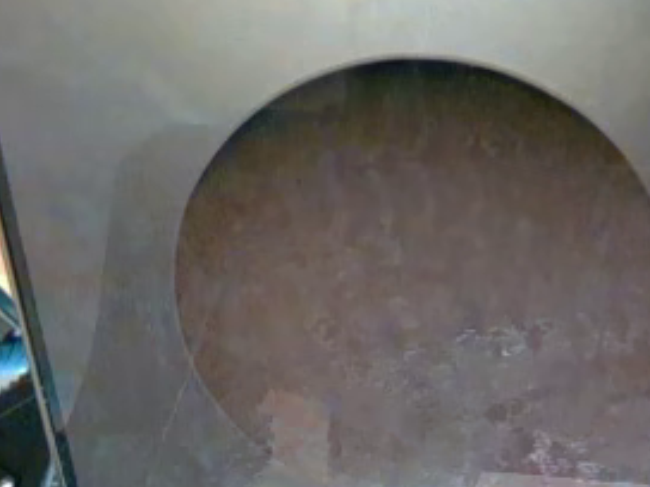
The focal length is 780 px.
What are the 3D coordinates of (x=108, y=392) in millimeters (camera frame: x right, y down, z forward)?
(-22, 15, 81)

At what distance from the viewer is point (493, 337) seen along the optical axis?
0.07m

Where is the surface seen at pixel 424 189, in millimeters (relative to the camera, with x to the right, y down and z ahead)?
(9, -5, 70)

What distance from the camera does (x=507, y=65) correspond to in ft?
0.21

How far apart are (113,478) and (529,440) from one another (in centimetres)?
4.4

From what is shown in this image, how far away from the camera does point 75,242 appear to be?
0.251 feet

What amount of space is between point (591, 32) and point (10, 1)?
0.05 m

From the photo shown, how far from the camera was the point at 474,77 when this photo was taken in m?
0.07

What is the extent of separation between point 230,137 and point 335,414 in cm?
2.9

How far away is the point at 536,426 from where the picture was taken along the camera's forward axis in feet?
0.25

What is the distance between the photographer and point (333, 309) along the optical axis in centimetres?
7.5

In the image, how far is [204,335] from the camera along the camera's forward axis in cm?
7.8

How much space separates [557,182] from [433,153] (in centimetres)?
1.1

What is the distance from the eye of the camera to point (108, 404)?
82 mm

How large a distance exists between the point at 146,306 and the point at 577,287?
0.135 feet

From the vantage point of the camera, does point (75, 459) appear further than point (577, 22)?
Yes

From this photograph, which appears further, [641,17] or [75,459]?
[75,459]

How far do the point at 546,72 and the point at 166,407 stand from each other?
50 millimetres

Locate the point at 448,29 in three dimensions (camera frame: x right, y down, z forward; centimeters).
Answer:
(1.0, -1.8, 6.5)

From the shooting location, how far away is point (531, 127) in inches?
2.62
